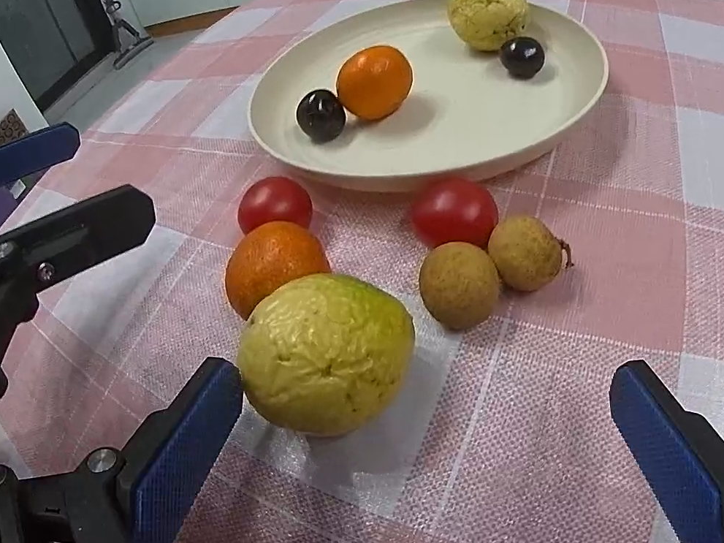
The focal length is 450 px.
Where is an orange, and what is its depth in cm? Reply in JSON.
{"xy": [273, 267], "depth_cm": 15.3}
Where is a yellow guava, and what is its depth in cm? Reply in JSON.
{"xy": [489, 15], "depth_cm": 25.7}
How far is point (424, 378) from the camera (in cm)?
15.5
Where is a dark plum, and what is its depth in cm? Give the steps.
Pixel: (321, 115)
Endpoints: (301, 129), (341, 102)
Size in the image = sqrt((341 - 301)^2 + (129 - 102)^2) = 48 px
True size: about 2.7 cm
Distance = focal length * true size / size in the image = 450 * 2.7 / 48 = 25.3 cm
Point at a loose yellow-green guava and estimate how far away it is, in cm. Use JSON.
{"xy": [324, 354], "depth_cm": 11.6}
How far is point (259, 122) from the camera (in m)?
0.24
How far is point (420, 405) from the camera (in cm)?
14.9
